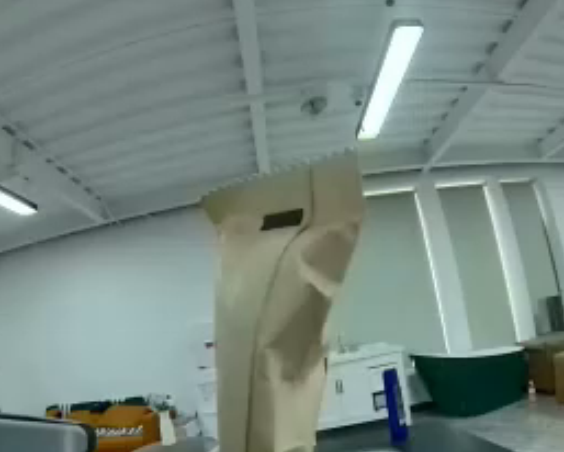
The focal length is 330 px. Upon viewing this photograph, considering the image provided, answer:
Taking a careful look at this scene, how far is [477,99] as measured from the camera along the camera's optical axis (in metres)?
2.79

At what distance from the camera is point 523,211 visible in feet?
13.44

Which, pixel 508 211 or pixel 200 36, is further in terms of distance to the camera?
pixel 508 211

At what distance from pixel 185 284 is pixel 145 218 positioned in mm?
977

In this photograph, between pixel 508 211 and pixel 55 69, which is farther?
pixel 508 211

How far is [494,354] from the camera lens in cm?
280.4

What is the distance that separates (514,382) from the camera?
2.73m

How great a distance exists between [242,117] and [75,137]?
1434 mm

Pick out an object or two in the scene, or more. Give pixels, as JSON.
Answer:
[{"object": "flat tan paper-wrapped toiletry packet", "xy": [273, 448]}]

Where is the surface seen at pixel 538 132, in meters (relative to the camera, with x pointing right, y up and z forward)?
(3.204, 1.314, 3.717)

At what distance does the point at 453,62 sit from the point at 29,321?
17.335ft

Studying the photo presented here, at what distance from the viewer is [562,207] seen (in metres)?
3.94

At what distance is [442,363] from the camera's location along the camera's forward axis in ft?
9.19

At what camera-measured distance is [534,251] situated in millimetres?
3933

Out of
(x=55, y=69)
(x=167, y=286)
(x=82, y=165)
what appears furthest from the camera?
(x=167, y=286)

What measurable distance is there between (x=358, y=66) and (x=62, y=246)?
12.604 ft

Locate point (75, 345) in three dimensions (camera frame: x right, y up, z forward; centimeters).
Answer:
(-248.0, -133.7, 334.9)

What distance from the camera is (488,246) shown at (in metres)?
3.93
